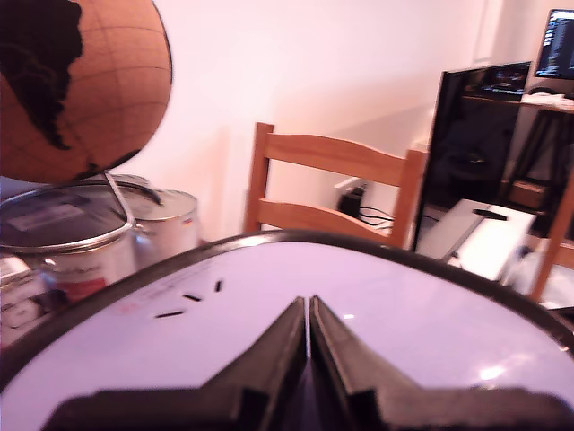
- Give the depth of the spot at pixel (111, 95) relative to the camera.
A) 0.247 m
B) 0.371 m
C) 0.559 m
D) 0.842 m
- B) 0.371 m
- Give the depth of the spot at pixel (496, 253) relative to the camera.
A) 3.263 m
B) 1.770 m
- B) 1.770 m
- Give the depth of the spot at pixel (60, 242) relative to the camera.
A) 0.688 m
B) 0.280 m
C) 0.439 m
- C) 0.439 m
